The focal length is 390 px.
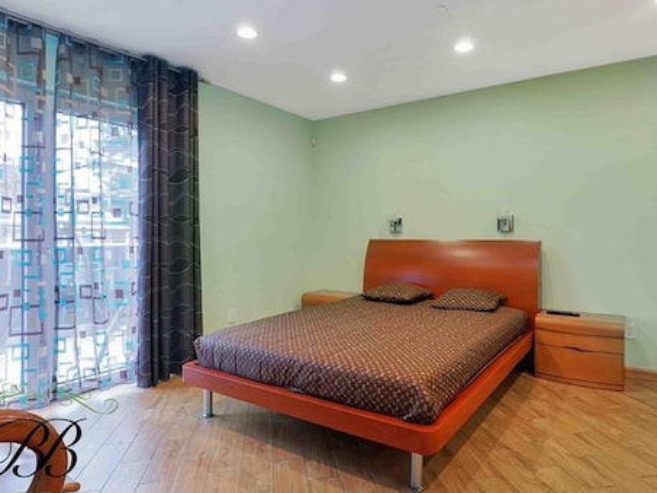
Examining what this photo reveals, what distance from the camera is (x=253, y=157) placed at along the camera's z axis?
426cm

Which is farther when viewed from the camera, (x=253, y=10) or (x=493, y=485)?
(x=253, y=10)

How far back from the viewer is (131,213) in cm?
332

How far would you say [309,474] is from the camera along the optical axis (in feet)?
6.77

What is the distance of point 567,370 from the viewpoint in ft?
9.96

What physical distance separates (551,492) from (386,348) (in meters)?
1.03

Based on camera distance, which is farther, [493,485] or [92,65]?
[92,65]

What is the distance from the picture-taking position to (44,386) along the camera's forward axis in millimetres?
2873

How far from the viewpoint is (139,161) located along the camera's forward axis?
331cm

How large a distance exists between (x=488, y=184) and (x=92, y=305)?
140 inches

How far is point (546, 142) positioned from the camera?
11.2 feet

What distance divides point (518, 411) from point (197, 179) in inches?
126

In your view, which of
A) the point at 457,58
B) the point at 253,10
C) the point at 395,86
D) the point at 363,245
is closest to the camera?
the point at 253,10

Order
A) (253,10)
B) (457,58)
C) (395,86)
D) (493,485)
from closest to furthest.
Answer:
(493,485), (253,10), (457,58), (395,86)

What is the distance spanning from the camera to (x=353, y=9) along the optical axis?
241 centimetres

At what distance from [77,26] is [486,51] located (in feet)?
9.74

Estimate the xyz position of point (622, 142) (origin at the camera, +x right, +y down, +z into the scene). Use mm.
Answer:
(2460, -867, 3057)

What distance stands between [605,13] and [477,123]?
1474mm

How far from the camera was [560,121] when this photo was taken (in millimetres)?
3320

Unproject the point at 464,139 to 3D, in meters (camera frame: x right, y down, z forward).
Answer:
(1.40, -1.09, 3.85)

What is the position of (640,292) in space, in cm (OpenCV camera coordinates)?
(255, 37, 303)

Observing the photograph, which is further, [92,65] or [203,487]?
[92,65]

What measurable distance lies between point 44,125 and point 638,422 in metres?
4.42
